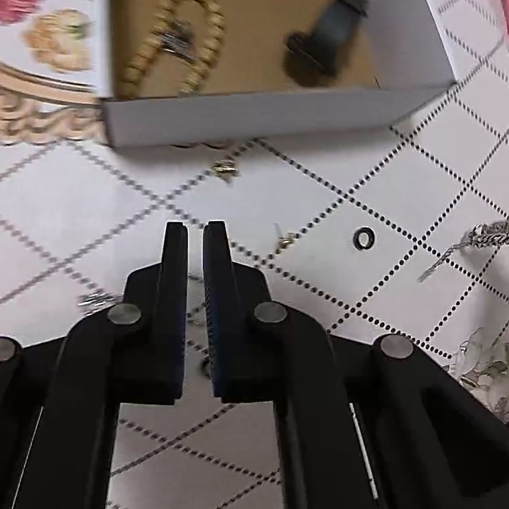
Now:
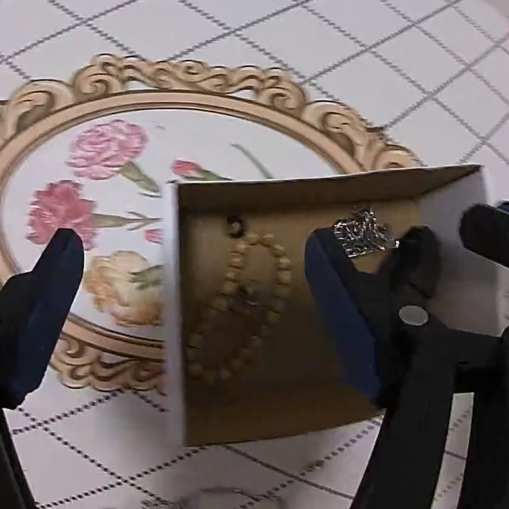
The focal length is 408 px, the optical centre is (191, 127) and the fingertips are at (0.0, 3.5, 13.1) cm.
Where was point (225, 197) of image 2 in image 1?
out of view
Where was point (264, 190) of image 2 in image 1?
out of view
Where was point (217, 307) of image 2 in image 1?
[150, 43]
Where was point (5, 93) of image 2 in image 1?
out of view
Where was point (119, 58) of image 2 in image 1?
out of view
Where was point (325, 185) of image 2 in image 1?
out of view
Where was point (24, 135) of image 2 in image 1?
out of view
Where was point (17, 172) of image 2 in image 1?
out of view
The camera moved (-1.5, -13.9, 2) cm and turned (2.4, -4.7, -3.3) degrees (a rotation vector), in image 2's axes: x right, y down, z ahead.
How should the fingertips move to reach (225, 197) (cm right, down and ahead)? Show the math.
Match in image 1: out of view, so can't triangulate
Depth by eye ~ 20.0 cm
Right of the camera = (x - centre x) * depth / focal length = (225 - 191) * 20.0 / 408 = 1.7 cm
Down from the camera = (y - centre y) * depth / focal length = (197 - 127) * 20.0 / 408 = 3.4 cm
Offset = (right, down, depth) - fingertips = (1.7, 3.4, 20.0) - (0.0, 3.5, 13.1) = (1.7, -0.1, 6.9) cm
Would closing now pinch that exact spot? no
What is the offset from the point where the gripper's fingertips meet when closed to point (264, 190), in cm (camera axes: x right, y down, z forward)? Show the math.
Match in image 1: out of view, so can't triangulate
Depth by eye ~ 18.9 cm
Right of the camera = (x - centre x) * depth / focal length = (264 - 191) * 18.9 / 408 = 3.4 cm
Down from the camera = (y - centre y) * depth / focal length = (190 - 127) * 18.9 / 408 = 2.9 cm
Offset = (right, down, depth) - fingertips = (3.4, 2.9, 18.9) - (0.0, 3.5, 13.1) = (3.4, -0.6, 5.8) cm
Would closing now pinch that exact spot? no
